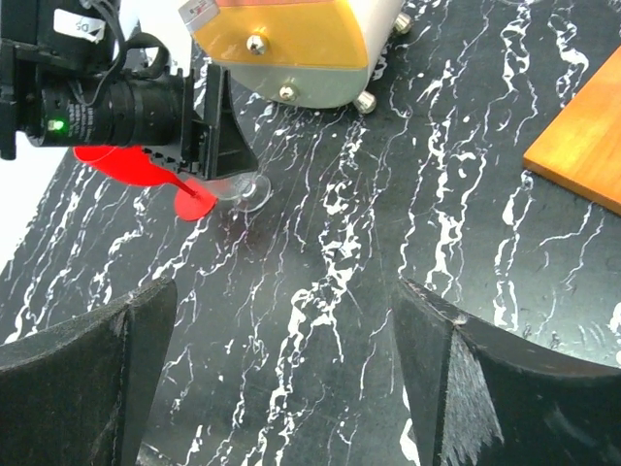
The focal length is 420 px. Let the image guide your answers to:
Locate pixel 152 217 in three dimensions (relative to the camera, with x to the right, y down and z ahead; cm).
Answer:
(-22.9, -2.2, 60.5)

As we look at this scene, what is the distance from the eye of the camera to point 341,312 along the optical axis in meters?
0.433

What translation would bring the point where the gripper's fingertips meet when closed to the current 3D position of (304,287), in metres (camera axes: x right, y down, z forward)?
(0.003, 0.041, 0.312)

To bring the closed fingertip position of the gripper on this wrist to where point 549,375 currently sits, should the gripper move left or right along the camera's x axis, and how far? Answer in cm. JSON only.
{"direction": "right", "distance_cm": 4.4}

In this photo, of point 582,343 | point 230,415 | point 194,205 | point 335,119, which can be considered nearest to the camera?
point 582,343

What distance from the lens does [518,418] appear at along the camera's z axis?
6.5 cm

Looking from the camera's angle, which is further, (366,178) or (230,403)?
(366,178)

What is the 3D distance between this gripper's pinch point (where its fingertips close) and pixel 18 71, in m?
0.243

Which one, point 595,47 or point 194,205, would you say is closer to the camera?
point 595,47

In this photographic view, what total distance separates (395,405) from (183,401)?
23.8cm

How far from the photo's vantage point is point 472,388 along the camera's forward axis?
82 mm

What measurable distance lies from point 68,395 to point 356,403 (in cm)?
34.9

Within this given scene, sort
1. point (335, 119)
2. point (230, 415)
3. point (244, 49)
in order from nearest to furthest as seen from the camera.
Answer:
point (230, 415)
point (244, 49)
point (335, 119)

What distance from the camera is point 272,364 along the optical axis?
0.441 meters

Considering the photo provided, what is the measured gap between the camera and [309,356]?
42.8 centimetres

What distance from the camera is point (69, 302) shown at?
1.987ft

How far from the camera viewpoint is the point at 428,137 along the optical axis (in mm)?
473

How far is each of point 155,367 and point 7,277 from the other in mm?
734

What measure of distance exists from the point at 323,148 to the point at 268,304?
205 millimetres

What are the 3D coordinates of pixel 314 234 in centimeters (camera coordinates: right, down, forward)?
(0.5, 0.2, 48.2)

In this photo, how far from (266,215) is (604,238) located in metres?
0.348

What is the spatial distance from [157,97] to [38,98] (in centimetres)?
8.8

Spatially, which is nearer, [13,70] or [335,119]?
[13,70]

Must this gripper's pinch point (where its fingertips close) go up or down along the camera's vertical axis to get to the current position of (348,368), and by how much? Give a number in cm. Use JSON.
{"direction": "down", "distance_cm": 11.2}

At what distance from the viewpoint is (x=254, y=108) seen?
60.7 cm

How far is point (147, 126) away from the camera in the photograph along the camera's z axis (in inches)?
13.36

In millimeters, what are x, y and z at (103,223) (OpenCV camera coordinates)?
(-322, -14, 646)
